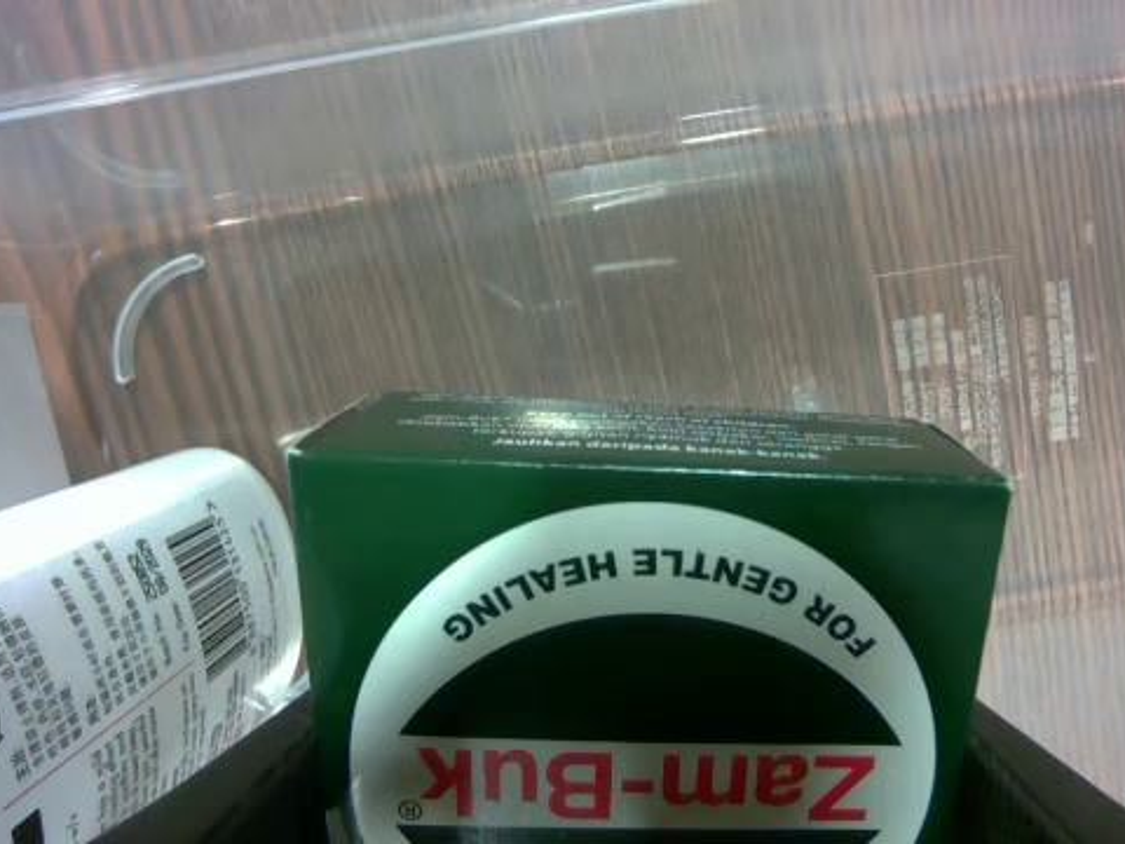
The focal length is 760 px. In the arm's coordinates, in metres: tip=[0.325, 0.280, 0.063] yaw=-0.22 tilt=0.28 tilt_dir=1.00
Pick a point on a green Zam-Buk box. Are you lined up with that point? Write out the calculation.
Green Zam-Buk box: at (650, 599)
Going straight down, the gripper lands at: (654, 698)
Gap right in the picture: about -0.002 m
Gap up in the picture: about 0.023 m
Picture right, in the arm's axes = (cos(yaw), sin(yaw)) = (cos(-0.22), sin(-0.22)) = (0.976, -0.218)
Picture up, in the arm's axes = (-sin(yaw), cos(yaw)) = (0.218, 0.976)
Move = gap right * picture right + gap up * picture up = -0.002 * (0.976, -0.218) + 0.023 * (0.218, 0.976) = (0.003, 0.023) m
Goal = tip + move = (0.325, 0.280) + (0.003, 0.023) = (0.328, 0.303) m
Length of the move = sqrt(0.003^2 + 0.023^2) = 0.023 m
Lined up (within 0.02 m)? 0.023 >= 0.02, so no
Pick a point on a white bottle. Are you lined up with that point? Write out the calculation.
White bottle: at (108, 624)
Going straight down, the gripper lands at: (654, 698)
Gap right in the picture: about -0.077 m
Gap up in the picture: about 0.002 m
Picture right, in the arm's axes = (cos(yaw), sin(yaw)) = (cos(-0.22), sin(-0.22)) = (0.976, -0.218)
Picture up, in the arm's axes = (-sin(yaw), cos(yaw)) = (0.218, 0.976)
Move = gap right * picture right + gap up * picture up = -0.077 * (0.976, -0.218) + 0.002 * (0.218, 0.976) = (-0.075, 0.019) m
Goal = tip + move = (0.325, 0.280) + (-0.075, 0.019) = (0.250, 0.299) m
Length of the move = sqrt((-0.075)^2 + 0.019^2) = 0.077 m
Lined up (within 0.02 m)? 0.077 >= 0.02, so no
